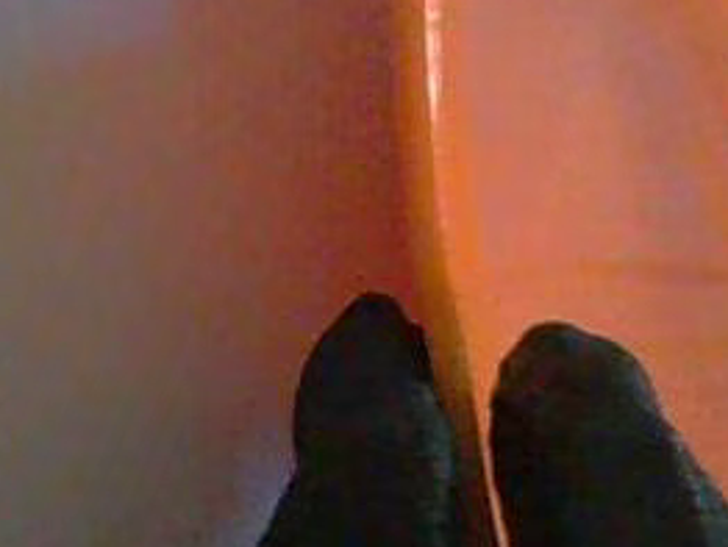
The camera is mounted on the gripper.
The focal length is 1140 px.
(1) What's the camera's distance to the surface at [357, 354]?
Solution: 8.8 cm
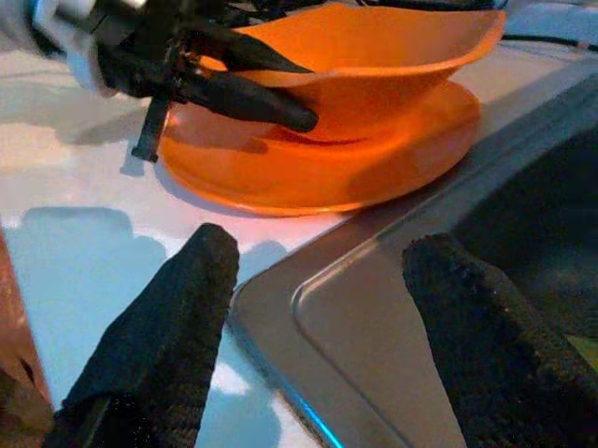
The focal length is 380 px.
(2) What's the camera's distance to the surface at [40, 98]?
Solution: 37.0 cm
